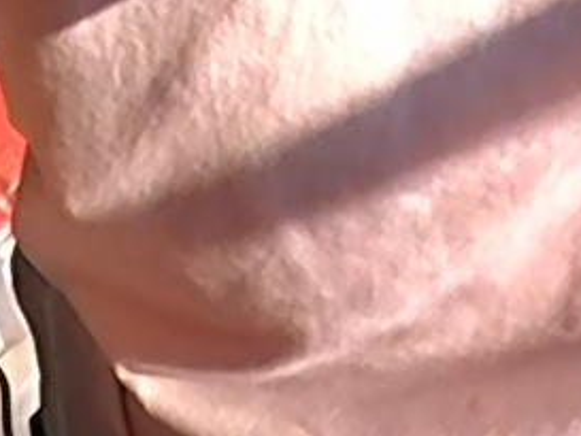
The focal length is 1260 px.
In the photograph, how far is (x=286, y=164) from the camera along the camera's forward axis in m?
0.288

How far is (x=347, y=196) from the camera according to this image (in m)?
0.286

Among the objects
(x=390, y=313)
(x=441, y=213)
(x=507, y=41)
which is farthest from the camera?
(x=390, y=313)

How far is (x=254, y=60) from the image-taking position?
27.9cm

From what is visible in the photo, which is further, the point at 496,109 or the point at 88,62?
the point at 88,62

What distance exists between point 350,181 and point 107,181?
68mm

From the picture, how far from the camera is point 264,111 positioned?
0.930 feet

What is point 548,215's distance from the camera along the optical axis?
279 mm

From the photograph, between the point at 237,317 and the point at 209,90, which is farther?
the point at 237,317

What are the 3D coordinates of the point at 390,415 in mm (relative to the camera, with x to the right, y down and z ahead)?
(27, 53, 335)

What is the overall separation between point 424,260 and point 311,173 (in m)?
0.035

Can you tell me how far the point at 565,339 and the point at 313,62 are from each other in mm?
92

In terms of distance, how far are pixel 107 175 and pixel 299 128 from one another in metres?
0.059

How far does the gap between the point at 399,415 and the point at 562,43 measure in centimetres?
12.0

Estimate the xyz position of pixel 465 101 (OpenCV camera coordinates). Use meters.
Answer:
(0.036, -0.024, 0.265)

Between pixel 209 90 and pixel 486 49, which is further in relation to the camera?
pixel 209 90

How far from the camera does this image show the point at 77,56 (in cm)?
30.3

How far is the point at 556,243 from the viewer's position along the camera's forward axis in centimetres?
28.5

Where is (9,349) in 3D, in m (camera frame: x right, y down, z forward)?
(-0.313, 0.147, 1.383)

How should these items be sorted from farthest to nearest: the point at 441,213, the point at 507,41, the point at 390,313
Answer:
the point at 390,313 → the point at 441,213 → the point at 507,41

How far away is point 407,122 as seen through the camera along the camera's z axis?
0.272 m

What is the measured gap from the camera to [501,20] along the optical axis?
0.257 metres
